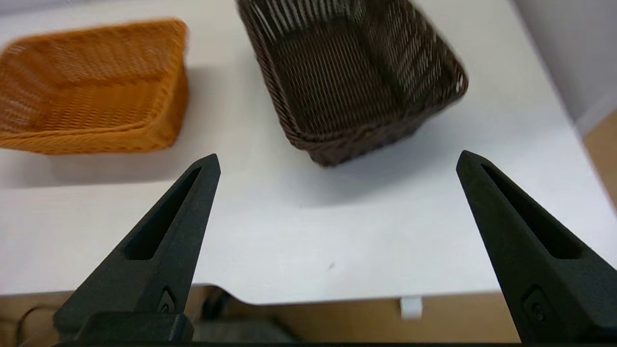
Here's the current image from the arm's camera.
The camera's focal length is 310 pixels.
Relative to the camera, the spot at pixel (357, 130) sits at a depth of 294 millimeters.
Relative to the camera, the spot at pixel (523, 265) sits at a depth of 84 millimeters.
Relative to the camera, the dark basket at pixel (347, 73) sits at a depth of 430 millimeters.
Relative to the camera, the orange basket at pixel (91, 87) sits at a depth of 488 millimeters.
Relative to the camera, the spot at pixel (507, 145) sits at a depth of 363 millimeters.
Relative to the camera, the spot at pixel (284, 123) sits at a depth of 291 millimeters.
